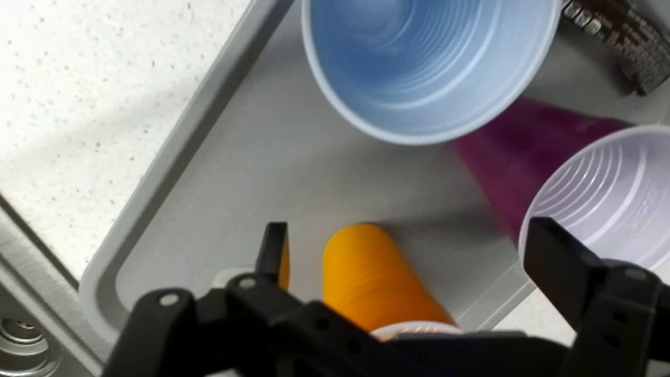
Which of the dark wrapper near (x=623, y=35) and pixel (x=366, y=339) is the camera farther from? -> dark wrapper near (x=623, y=35)
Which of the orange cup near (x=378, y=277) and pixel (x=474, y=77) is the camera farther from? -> orange cup near (x=378, y=277)
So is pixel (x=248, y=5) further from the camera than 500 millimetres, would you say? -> no
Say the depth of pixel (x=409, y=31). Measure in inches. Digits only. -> 10.3
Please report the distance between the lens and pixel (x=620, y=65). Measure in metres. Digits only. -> 0.284
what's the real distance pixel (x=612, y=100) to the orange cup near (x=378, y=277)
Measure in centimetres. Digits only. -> 21.2
